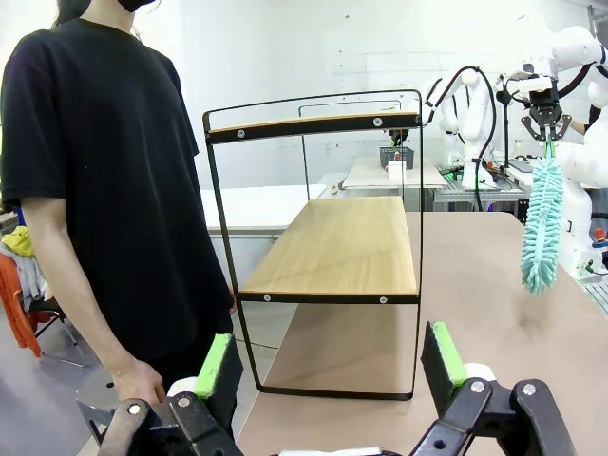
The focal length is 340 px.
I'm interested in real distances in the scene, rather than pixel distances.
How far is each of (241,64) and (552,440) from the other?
9.595 ft

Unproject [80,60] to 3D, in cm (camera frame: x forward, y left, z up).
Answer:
(37.5, 34.5, 27.4)

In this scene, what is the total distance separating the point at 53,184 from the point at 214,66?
2030 millimetres

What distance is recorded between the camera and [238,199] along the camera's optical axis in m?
1.532

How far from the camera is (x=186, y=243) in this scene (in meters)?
0.625

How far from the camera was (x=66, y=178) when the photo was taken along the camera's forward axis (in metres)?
0.391

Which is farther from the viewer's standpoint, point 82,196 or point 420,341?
point 420,341

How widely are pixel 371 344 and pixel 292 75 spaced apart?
330.9 cm

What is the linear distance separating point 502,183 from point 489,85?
61.4cm

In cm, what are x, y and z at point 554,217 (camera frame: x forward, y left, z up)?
(47.7, -40.8, 4.7)

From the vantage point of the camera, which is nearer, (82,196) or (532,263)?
(82,196)

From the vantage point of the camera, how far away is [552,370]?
0.389 metres

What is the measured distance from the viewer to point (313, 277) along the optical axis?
1.305ft

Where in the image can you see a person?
(105, 180)

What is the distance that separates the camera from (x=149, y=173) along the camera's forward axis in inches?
20.20

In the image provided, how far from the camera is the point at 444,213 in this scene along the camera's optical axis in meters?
1.073

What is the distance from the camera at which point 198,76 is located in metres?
1.842

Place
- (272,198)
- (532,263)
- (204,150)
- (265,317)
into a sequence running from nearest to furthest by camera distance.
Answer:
1. (532,263)
2. (272,198)
3. (204,150)
4. (265,317)
